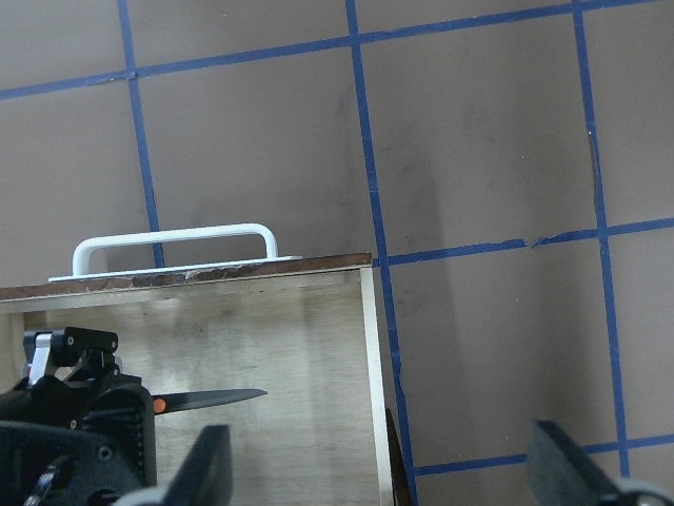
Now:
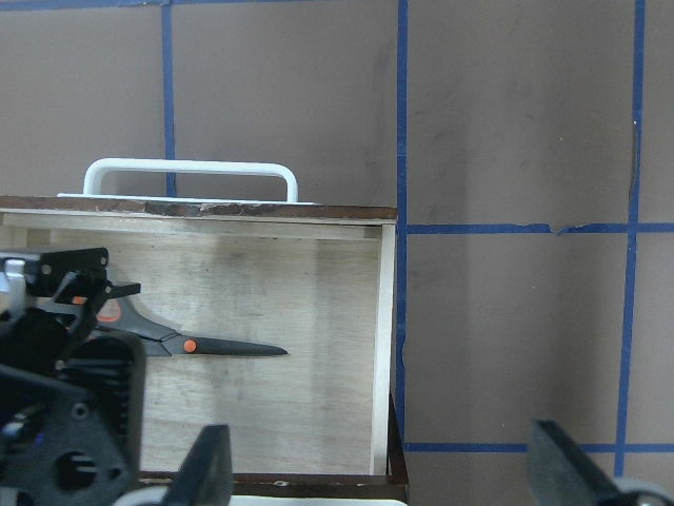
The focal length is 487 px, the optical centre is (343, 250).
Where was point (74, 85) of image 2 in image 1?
[53, 165]
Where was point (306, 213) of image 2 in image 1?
[286, 269]
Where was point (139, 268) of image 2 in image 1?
[135, 336]
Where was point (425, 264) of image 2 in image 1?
[411, 291]
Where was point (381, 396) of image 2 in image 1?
[380, 431]
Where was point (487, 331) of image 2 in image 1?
[478, 349]
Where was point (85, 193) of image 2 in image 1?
[75, 274]
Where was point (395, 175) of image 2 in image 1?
[370, 211]
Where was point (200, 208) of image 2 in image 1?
[185, 276]
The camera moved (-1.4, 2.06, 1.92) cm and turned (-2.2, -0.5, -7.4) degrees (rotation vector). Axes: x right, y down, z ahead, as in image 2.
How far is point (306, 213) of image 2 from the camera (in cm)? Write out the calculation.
Match in image 1: (286, 269)
Lens distortion: small
With the camera's turn undone = (286, 269) rotated by (2.2, 0.5, 7.4) degrees = (290, 243)
Disparity in y = 243 - 213 = 30 px
Pixels from centre = 243 - 250 = -7 px
Depth = (focal length * move down - pixels from centre * move ahead) / disparity = (487 * 2.06 - (-7) * 1.92) / 30 = (1003.22 - (-13.44)) / 30 = 1016.66 / 30 = 33.9 cm
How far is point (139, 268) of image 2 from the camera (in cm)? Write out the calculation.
Match in image 1: (135, 336)
Lens distortion: small
With the camera's turn undone = (135, 336) rotated by (2.2, 0.5, 7.4) degrees = (133, 290)
Disparity in y = 290 - 268 = 22 px
Pixels from centre = 290 - 250 = 40 px
Depth = (focal length * move down - pixels from centre * move ahead) / disparity = (487 * 2.06 - 40 * 1.92) / 22 = (1003.22 - 76.8) / 22 = 926.42 / 22 = 42.1 cm
